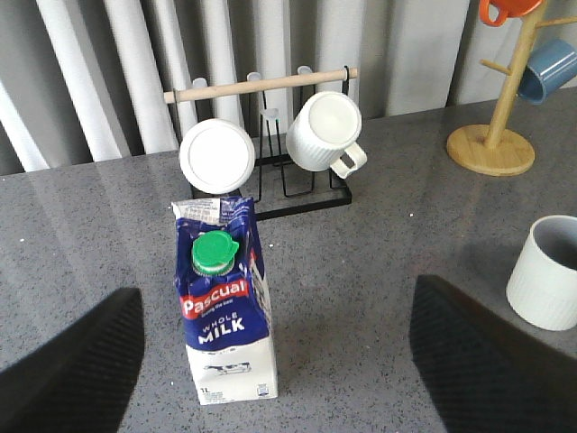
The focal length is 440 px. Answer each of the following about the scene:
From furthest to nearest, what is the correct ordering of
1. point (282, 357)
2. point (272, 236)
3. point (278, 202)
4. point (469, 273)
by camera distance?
point (278, 202)
point (272, 236)
point (469, 273)
point (282, 357)

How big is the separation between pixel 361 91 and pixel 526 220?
0.35 m

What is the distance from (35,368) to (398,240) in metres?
0.55

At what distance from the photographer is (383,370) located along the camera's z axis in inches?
17.76

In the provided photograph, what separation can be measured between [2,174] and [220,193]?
0.44 meters

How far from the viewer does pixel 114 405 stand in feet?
0.29

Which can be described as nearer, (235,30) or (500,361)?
(500,361)

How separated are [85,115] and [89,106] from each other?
20mm

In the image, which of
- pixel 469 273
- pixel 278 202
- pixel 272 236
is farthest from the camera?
pixel 278 202

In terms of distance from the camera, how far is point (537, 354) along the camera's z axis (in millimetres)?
74

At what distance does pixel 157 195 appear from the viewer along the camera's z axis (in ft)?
2.19

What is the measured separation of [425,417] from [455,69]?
601mm

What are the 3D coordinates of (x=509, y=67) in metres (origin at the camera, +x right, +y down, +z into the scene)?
(0.316, -0.185, 0.637)

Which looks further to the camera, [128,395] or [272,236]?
[272,236]

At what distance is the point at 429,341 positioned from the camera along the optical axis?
100mm

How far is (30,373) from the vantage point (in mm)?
71

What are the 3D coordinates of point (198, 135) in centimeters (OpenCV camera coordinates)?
(-10.3, -7.0, 50.5)

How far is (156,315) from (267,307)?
193mm

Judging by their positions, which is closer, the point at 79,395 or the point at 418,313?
the point at 79,395

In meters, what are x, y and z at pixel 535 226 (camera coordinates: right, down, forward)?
(0.257, 0.031, 0.464)

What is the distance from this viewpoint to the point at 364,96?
2.647 ft

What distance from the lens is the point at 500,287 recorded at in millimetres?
529

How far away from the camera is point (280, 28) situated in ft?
2.19
